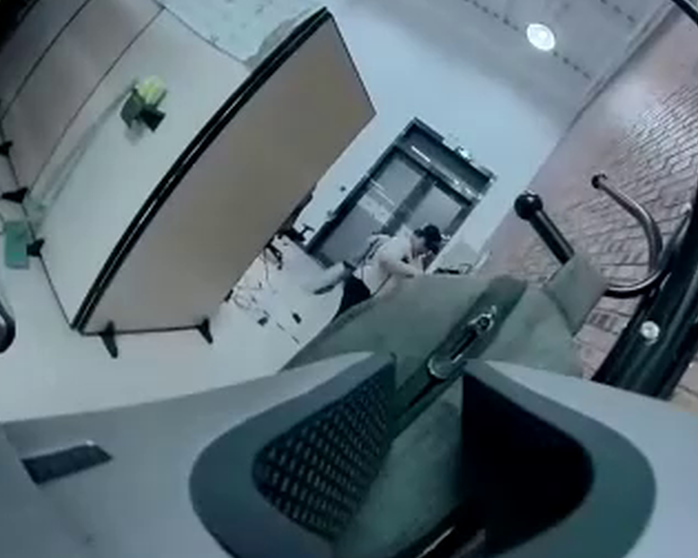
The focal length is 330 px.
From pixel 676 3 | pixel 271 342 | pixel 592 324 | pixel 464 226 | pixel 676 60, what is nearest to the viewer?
pixel 676 3

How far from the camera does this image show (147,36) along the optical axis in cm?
132.2

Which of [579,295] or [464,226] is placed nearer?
[579,295]

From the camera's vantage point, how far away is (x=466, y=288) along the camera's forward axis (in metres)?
0.151

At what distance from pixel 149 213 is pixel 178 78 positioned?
1.886 feet

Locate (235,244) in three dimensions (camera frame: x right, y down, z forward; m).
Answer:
(-0.624, -0.173, 1.874)

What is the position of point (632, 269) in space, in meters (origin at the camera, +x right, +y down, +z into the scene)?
(0.860, 0.014, 0.804)

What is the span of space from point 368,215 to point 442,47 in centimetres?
304.1

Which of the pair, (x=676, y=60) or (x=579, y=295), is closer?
(x=579, y=295)

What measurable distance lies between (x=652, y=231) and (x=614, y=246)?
3.496 ft

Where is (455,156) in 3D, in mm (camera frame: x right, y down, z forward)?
(1571, -1839, 4610)

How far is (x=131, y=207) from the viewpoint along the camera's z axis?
1.295 m

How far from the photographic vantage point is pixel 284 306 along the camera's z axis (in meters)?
3.410

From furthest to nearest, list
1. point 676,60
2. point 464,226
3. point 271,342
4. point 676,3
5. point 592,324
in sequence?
point 464,226 > point 271,342 > point 676,60 > point 592,324 > point 676,3

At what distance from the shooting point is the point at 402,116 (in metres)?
4.681

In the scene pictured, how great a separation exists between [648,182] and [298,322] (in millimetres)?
3000

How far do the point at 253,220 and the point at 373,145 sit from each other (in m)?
3.570

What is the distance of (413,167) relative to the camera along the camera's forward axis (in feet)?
15.802

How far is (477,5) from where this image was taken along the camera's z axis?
404.2cm

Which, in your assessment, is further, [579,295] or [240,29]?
[240,29]

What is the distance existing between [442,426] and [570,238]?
1793 millimetres

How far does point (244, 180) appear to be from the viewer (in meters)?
1.535

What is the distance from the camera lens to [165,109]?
4.123ft
